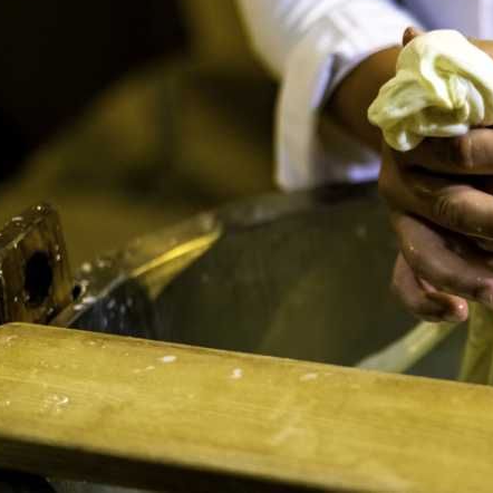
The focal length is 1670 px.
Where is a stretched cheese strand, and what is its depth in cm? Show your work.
Pixel: (451, 110)
Opposite edges: (431, 34), (491, 382)
Size in the image = √((491 − 431)² + (382 − 34)²) = 353 px
Real size ≈ 22.9 cm
Distance from the camera = focal length × real size / size in the image = 1670 × 22.9 / 353 = 108.3 cm
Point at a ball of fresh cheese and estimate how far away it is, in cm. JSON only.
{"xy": [440, 90], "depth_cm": 104.6}
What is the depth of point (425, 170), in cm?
113.7
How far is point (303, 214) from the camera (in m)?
1.30
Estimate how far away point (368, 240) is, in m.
1.33
